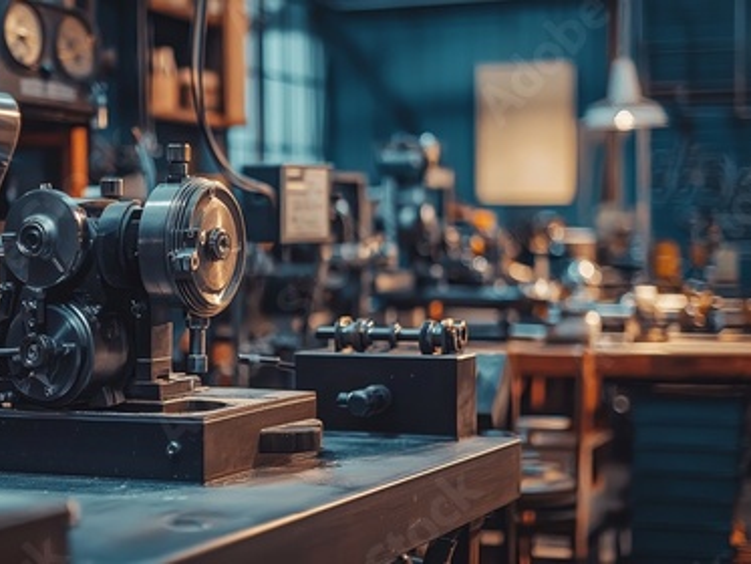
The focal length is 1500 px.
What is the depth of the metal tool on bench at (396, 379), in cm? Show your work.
Edge pixels: (294, 377), (475, 377)
Actual size ≈ 33.0 cm
Size in the image = 475 - 294 = 181 px
Distance = focal length × actual size / size in the image = 1500 × 33.0 / 181 = 273.5 cm
